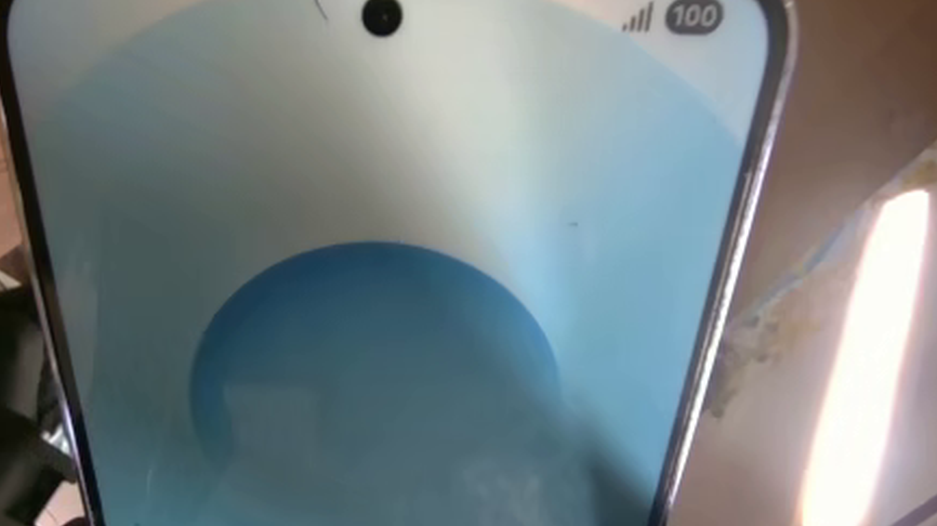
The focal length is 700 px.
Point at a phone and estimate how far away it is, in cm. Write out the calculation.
Location: (386, 156)
Endpoints: (44, 319), (719, 319)
Apparent size = 719 - 44 = 675 px
Actual size ~ 7.0 cm
Distance from the camera = focal length * actual size / apparent size = 700 * 7.0 / 675 = 7.3 cm
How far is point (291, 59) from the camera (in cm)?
6.3
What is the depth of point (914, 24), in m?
0.781
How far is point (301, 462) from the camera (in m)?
0.080
